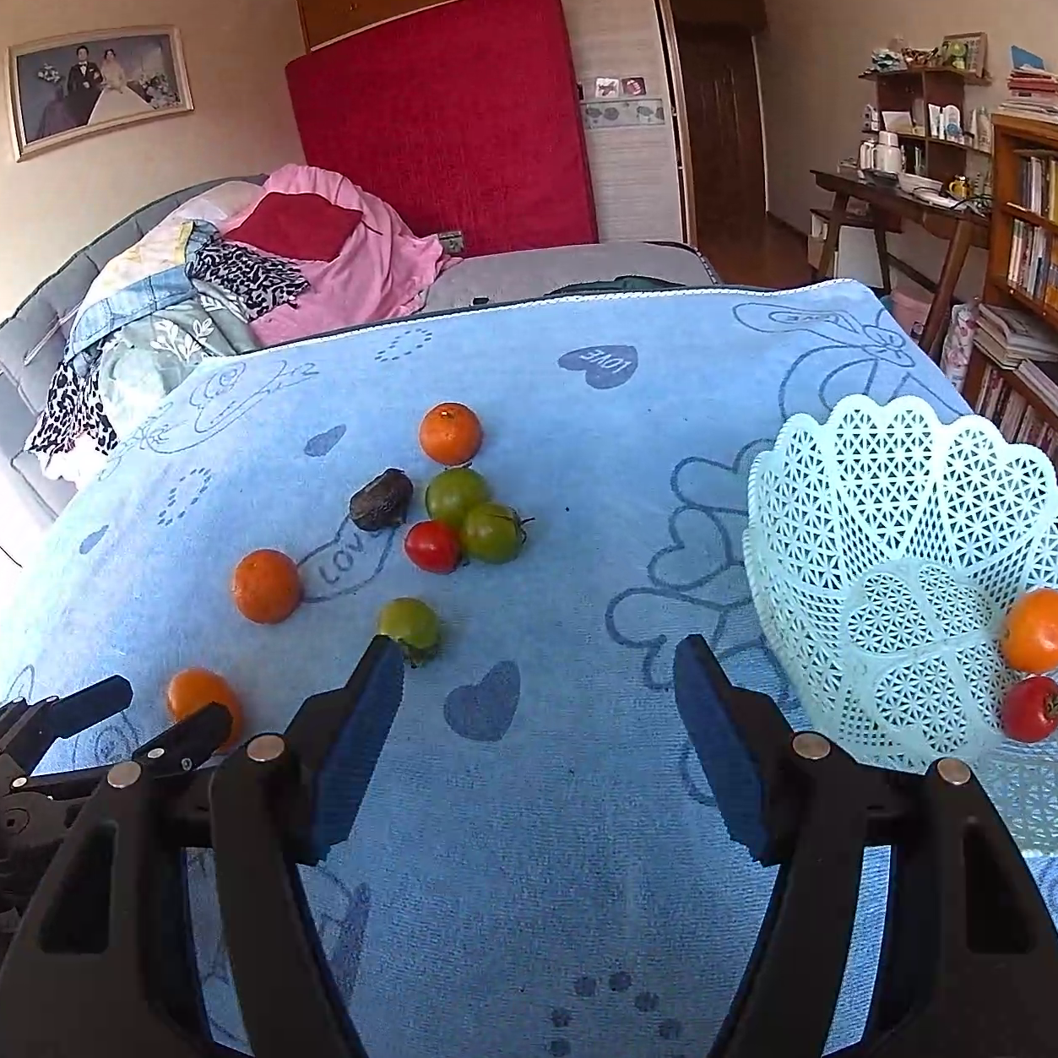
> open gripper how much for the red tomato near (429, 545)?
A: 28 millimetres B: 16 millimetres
A
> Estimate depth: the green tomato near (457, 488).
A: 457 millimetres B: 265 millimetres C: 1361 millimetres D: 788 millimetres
B
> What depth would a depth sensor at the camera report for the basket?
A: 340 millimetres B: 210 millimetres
B
